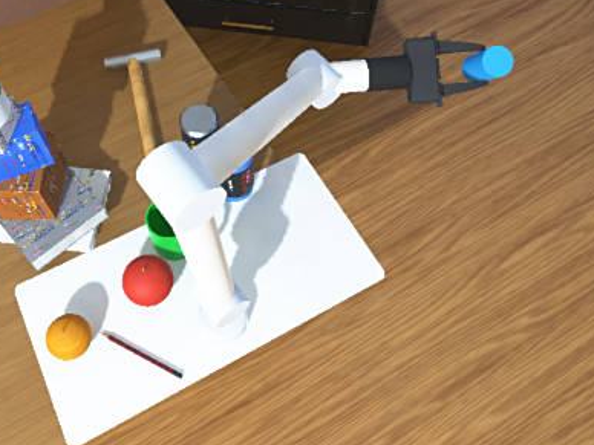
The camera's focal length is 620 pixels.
The box seen at (16, 156) and the hammer seen at (138, 89) are 33.7 cm apart.
The range from the camera to the cylinder seen at (487, 64) is 86.1 cm.
The distance from the camera to the box seen at (16, 156) is 86.5 cm.
Between the spot at (13, 210) and the hammer seen at (138, 89), the one more in the foreground is the spot at (13, 210).
